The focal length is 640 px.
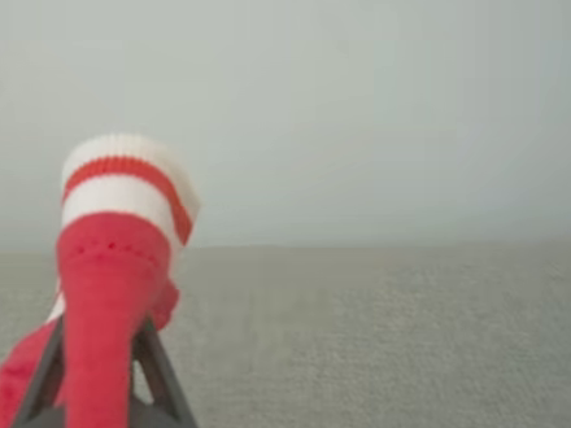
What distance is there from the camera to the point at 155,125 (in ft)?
1.613

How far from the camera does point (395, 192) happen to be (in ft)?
1.706

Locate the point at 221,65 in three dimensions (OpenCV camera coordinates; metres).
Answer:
(-0.048, -0.106, 0.476)

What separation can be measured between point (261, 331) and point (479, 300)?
0.106 metres

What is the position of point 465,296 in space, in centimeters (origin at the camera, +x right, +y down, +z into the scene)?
(8.5, 4.1, 34.1)

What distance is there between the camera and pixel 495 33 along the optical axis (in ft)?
1.557

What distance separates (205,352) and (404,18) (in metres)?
0.279

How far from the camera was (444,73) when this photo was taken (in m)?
0.484

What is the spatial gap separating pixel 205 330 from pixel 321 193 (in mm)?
227

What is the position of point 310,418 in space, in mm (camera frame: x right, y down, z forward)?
(10, 82, 259)

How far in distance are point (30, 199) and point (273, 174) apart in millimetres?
202

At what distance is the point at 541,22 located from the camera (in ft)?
1.550

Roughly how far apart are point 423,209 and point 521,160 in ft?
0.232

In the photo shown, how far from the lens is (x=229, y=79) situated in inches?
18.89

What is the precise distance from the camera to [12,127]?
0.488 m

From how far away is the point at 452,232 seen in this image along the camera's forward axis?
1.759 ft

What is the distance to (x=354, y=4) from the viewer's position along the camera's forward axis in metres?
0.464
